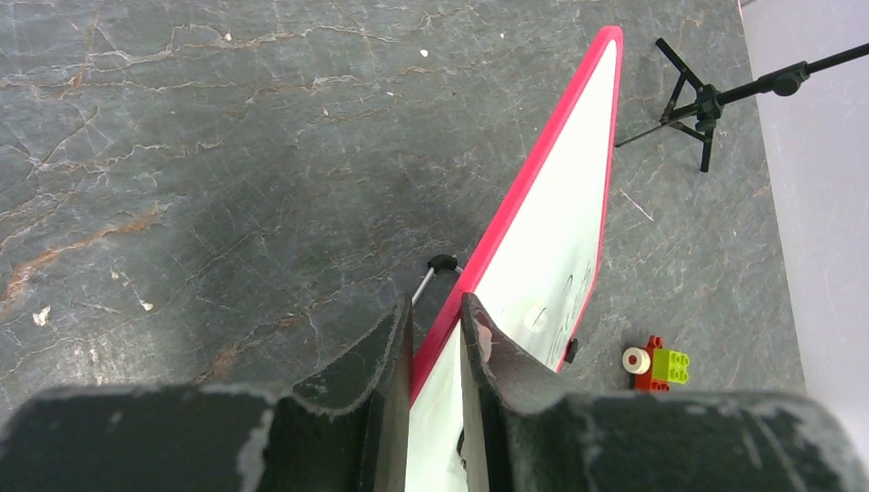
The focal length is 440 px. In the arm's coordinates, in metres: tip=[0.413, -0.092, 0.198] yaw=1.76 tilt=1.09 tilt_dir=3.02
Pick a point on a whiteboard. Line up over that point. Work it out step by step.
Whiteboard: at (529, 274)
Where the gripper would land: (302, 304)
Gap right in the picture: about 0.069 m
Gap up in the picture: about 0.013 m
Picture right, in the arm's axes = (cos(yaw), sin(yaw)) = (cos(1.76), sin(1.76)) = (-0.188, 0.982)
Picture up, in the arm's axes = (-sin(yaw), cos(yaw)) = (-0.982, -0.188)
Move = gap right * picture right + gap up * picture up = 0.069 * (-0.188, 0.982) + 0.013 * (-0.982, -0.188) = (-0.026, 0.065) m
Target = tip + move = (0.413, -0.092) + (-0.026, 0.065) = (0.387, -0.027) m
Length of the move = sqrt((-0.026)^2 + 0.065^2) = 0.070 m
Lined up before moving (within 0.02 m)? 0.070 >= 0.02, so no
